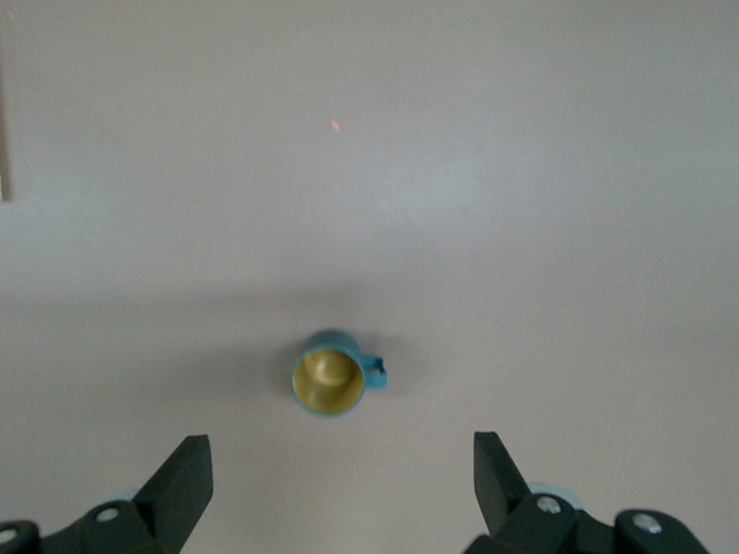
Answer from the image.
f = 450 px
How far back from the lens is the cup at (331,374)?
The camera is 0.572 m from the cup at (331,374).

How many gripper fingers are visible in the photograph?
Two gripper fingers are visible.

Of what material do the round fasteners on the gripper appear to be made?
Shiny metal

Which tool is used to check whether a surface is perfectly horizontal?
A spirit level

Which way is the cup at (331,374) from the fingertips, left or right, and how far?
For the cup at (331,374): 0.037 m to the left.

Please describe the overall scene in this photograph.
A small blue cup with a yellow interior and a handle rests on a plain, light grey surface. Two dark gripper fingers extend into view from the lower corners. A tiny orange-pink speck is also visible on the surface above the cup.

